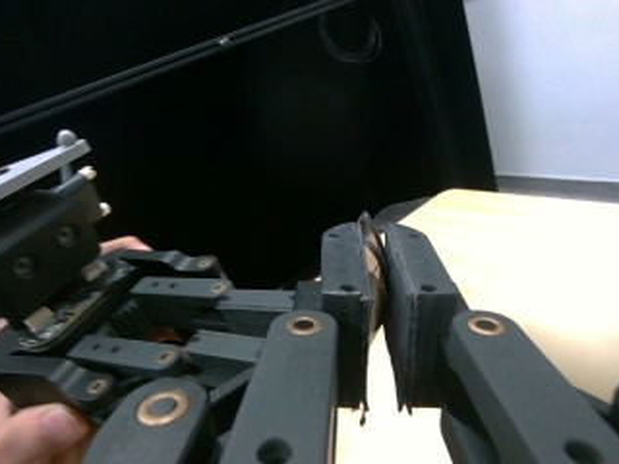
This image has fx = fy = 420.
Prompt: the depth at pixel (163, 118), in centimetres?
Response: Around 131.0 centimetres.

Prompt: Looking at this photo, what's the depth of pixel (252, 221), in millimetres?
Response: Around 1521 millimetres.

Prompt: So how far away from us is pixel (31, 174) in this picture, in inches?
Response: Approximately 6.1 inches.

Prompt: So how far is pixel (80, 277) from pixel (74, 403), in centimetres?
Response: My estimate is 6.1 centimetres.

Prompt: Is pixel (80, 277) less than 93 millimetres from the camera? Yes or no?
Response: no

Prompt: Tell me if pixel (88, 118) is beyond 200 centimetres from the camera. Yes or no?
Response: no

